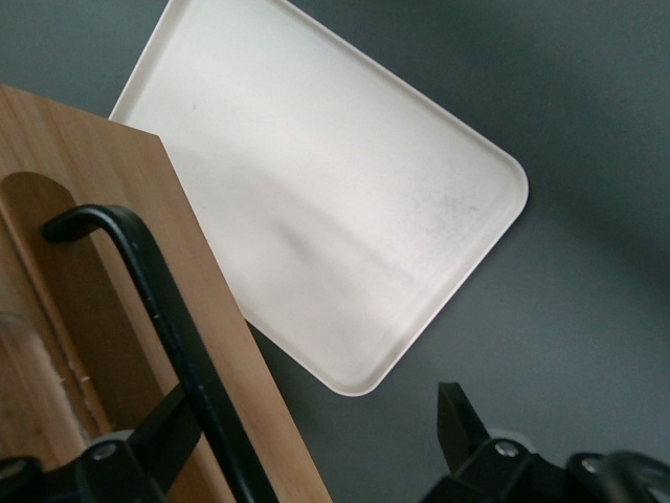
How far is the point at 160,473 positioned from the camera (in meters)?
0.11

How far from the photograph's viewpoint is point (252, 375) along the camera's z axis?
0.21 m

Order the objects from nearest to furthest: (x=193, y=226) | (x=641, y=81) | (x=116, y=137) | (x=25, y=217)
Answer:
(x=25, y=217) < (x=116, y=137) < (x=193, y=226) < (x=641, y=81)

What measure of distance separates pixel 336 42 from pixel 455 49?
10.5 centimetres

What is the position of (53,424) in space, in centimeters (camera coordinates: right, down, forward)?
(-8.8, 5.3, 12.3)

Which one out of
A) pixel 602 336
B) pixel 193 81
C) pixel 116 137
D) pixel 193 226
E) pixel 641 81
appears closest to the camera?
pixel 116 137

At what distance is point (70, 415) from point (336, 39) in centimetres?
34.8

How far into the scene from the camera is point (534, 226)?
344mm

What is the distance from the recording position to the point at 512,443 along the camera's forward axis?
9.6 cm

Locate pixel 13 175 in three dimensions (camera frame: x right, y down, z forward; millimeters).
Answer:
(-117, -27, 144)

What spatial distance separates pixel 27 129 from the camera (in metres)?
0.16

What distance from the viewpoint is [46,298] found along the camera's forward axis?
13.3 centimetres

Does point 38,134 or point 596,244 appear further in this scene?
point 596,244

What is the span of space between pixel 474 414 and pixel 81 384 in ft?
0.41

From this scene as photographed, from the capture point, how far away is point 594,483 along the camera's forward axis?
83 mm

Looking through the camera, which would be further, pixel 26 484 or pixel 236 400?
pixel 236 400

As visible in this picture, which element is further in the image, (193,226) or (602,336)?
(602,336)

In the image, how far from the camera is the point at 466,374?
372 millimetres

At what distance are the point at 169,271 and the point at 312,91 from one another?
28.6cm

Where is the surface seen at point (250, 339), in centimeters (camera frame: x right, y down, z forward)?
(-4.9, 4.8, 22.2)

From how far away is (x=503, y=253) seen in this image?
35.2 cm

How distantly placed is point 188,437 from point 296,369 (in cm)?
28.8

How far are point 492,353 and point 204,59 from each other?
0.39 metres
